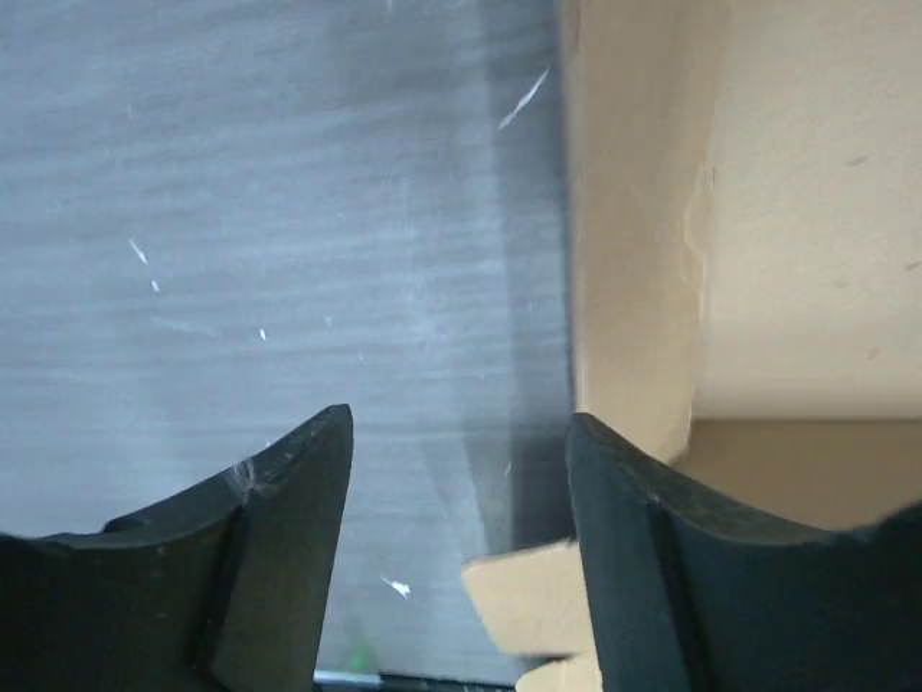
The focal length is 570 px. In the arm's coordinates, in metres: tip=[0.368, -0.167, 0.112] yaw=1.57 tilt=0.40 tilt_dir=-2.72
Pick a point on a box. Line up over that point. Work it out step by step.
Box: pixel (744, 133)
Where the gripper would land: (496, 273)
Error right in the image ≈ 0.082 m
Error up in the image ≈ 0.058 m
Image right, in the arm's axes = (cos(yaw), sin(yaw)) = (cos(1.57), sin(1.57)) = (0.001, 1.000)
Image up, in the arm's axes = (-sin(yaw), cos(yaw)) = (-1.000, 0.001)
Move = error right · image right + error up · image up = 0.082 · (0.001, 1.000) + 0.058 · (-1.000, 0.001) = (-0.058, 0.082) m
Target = tip + move = (0.368, -0.167) + (-0.058, 0.082) = (0.310, -0.085) m
Length of the move = √((-0.058)² + 0.082²) = 0.100 m
Lined up before the move (within 0.02 m)? 0.100 ≥ 0.02, so no
